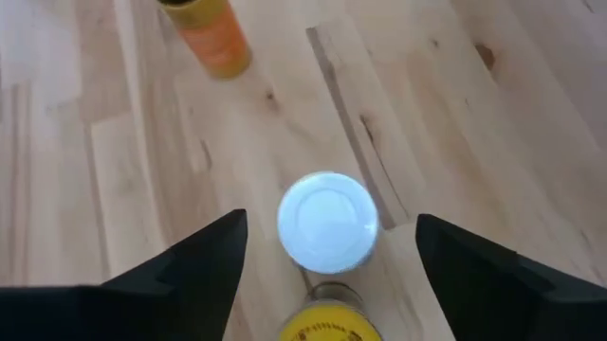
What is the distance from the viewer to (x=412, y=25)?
10.96 inches

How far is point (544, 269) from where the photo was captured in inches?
2.64

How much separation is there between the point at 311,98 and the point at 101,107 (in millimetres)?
205

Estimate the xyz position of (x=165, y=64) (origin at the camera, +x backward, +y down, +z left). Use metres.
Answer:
(-0.299, -0.106, 0.136)

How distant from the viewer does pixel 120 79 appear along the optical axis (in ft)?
0.986

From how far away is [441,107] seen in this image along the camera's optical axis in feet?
0.840

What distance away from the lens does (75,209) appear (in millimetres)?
271

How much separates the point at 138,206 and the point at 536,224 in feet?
1.046

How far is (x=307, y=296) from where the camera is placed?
0.761 ft

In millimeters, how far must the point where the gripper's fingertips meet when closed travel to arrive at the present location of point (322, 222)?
27

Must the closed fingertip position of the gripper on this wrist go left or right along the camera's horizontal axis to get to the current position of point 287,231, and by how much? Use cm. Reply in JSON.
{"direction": "left", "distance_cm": 1.8}

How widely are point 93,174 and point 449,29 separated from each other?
34.8 cm

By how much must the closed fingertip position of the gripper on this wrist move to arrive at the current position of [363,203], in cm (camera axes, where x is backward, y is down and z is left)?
(-2.8, -0.5, -1.6)

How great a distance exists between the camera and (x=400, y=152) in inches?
9.87

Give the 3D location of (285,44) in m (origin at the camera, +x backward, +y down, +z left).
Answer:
(-0.288, -0.121, 0.018)

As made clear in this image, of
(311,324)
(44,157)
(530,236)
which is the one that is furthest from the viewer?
(44,157)

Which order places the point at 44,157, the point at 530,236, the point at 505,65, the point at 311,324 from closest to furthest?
the point at 311,324 → the point at 530,236 → the point at 505,65 → the point at 44,157

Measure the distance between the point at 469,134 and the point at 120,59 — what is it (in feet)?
1.101

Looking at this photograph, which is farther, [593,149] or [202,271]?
[593,149]

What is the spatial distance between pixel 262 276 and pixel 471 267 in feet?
0.618

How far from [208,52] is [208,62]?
1.3cm

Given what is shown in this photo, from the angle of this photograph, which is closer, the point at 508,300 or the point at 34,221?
the point at 508,300

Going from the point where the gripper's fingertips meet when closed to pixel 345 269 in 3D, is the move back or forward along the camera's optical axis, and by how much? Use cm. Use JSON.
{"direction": "forward", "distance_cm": 2.3}

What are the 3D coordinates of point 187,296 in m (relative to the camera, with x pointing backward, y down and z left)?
(-0.063, 0.025, 0.024)

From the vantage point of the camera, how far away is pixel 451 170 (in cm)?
24.2

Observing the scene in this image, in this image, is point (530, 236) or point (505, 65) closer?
point (530, 236)

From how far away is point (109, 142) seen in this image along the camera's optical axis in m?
0.285
